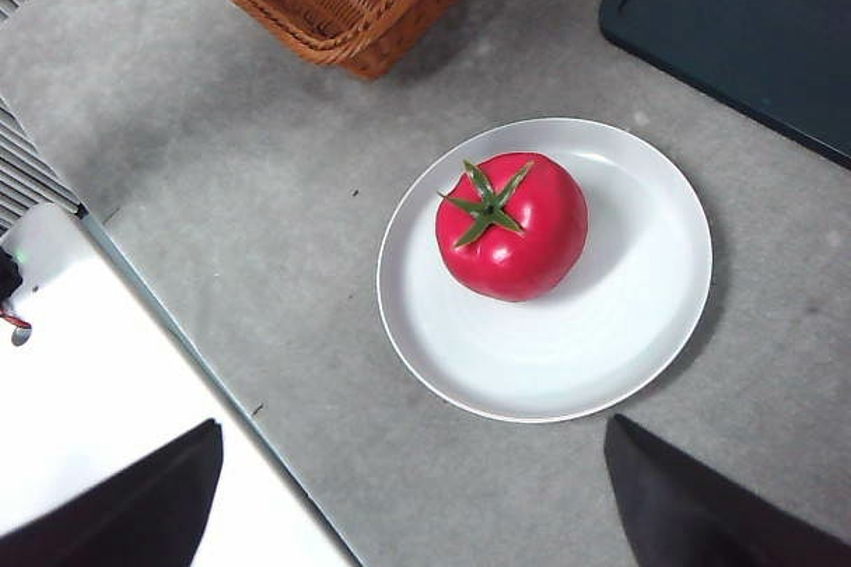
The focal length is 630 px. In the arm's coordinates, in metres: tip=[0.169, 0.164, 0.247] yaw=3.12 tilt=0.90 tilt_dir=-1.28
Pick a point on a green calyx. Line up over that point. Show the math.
Green calyx: at (489, 213)
Spot straight below the gripper: (572, 541)
Error right in the image ≈ -0.016 m
Error up in the image ≈ 0.147 m
Image right, in the arm's axes = (cos(yaw), sin(yaw)) = (cos(3.12), sin(3.12)) = (-1.000, 0.022)
Image up, in the arm's axes = (-sin(yaw), cos(yaw)) = (-0.022, -1.000)
Move = error right × image right + error up × image up = -0.016 × (-1.000, 0.022) + 0.147 × (-0.022, -1.000) = (0.013, -0.147) m
Target = tip + move = (0.169, 0.164) + (0.013, -0.147) = (0.182, 0.017) m
Distance to move = √(0.013² + (-0.147)²) = 0.148 m
Lined up already (within 0.02 m)? 0.148 ≥ 0.02, so no
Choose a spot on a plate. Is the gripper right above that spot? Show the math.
Plate: at (560, 356)
Spot straight below the gripper: (572, 541)
Error right in the image ≈ 0.005 m
Error up in the image ≈ 0.092 m
Image right, in the arm's axes = (cos(yaw), sin(yaw)) = (cos(3.12), sin(3.12)) = (-1.000, 0.022)
Image up, in the arm's axes = (-sin(yaw), cos(yaw)) = (-0.022, -1.000)
Move = error right × image right + error up × image up = 0.005 × (-1.000, 0.022) + 0.092 × (-0.022, -1.000) = (-0.007, -0.092) m
Target = tip + move = (0.169, 0.164) + (-0.007, -0.092) = (0.162, 0.072) m
Distance to move = √((-0.007)² + (-0.092)²) = 0.092 m
Lined up (within 0.02 m)? 0.092 ≥ 0.02, so no
